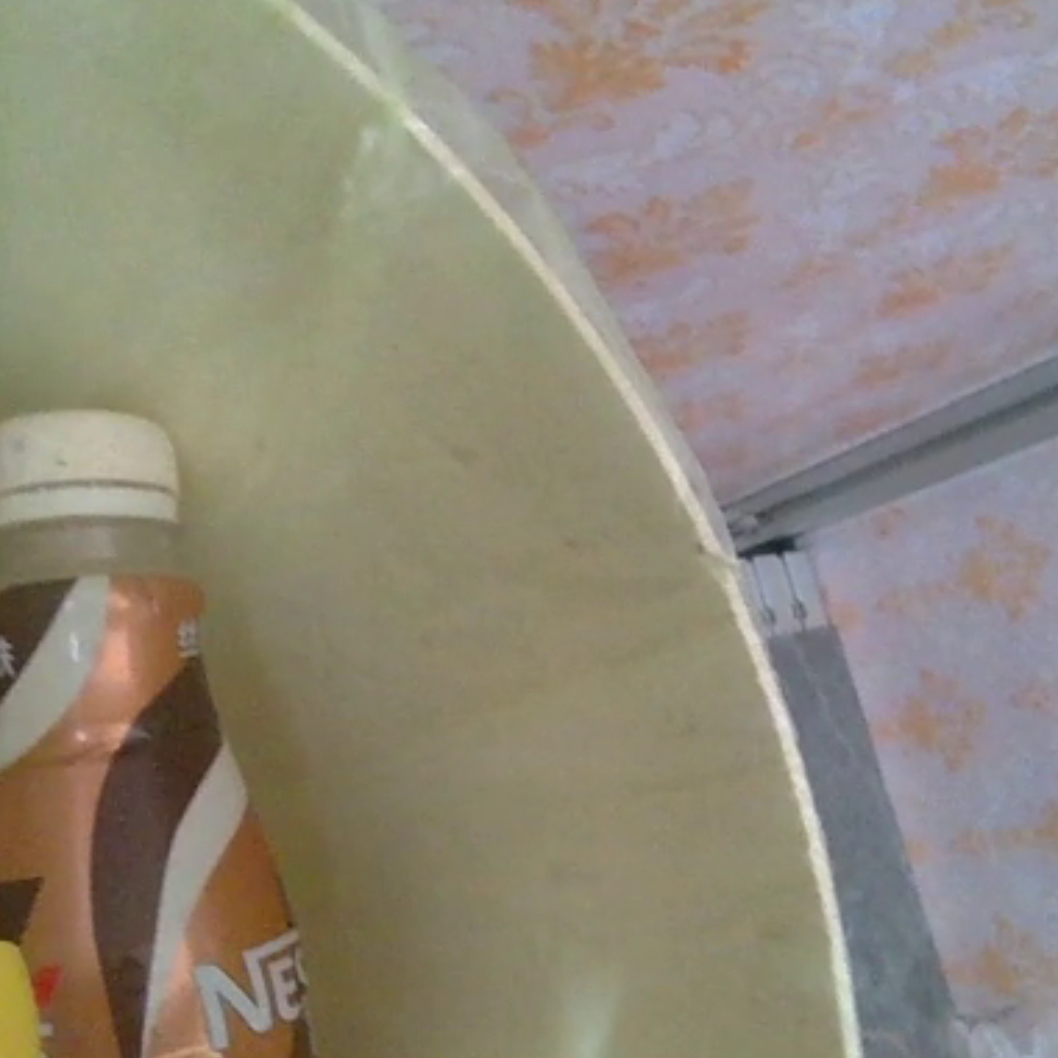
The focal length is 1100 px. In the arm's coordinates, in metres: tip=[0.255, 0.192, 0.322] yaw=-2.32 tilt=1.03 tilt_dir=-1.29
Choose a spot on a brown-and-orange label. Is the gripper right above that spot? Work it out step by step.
Brown-and-orange label: pixel (112, 853)
Going straight down, the gripper lands at: (153, 982)
Gap right in the picture ≈ -0.008 m
Gap up in the picture ≈ 0.019 m
Picture right, in the arm's axes = (cos(yaw), sin(yaw)) = (cos(-2.32), sin(-2.32)) = (-0.681, -0.732)
Picture up, in the arm's axes = (-sin(yaw), cos(yaw)) = (0.732, -0.681)
Move = gap right × picture right + gap up × picture up = -0.008 × (-0.681, -0.732) + 0.019 × (0.732, -0.681) = (0.019, -0.007) m
New position = tip + move = (0.255, 0.192) + (0.019, -0.007) = (0.274, 0.185) m
Length of the move = √(0.019² + (-0.007)²) = 0.02025 m
Lined up (within 0.02 m)? 0.02025 ≥ 0.02, so no
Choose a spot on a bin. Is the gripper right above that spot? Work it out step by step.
Bin: pixel (62, 146)
Going straight down, the gripper lands at: (153, 982)
Gap right in the picture ≈ -0.041 m
Gap up in the picture ≈ 0.104 m
Picture right, in the arm's axes = (cos(yaw), sin(yaw)) = (cos(-2.32), sin(-2.32)) = (-0.681, -0.732)
Picture up, in the arm's axes = (-sin(yaw), cos(yaw)) = (0.732, -0.681)
Move = gap right × picture right + gap up × picture up = -0.041 × (-0.681, -0.732) + 0.104 × (0.732, -0.681) = (0.104, -0.041) m
New position = tip + move = (0.255, 0.192) + (0.104, -0.041) = (0.359, 0.151) m
Length of the move = √(0.104² + (-0.041)²) = 0.112 m
Lined up (within 0.02 m)? 0.112 ≥ 0.02, so no
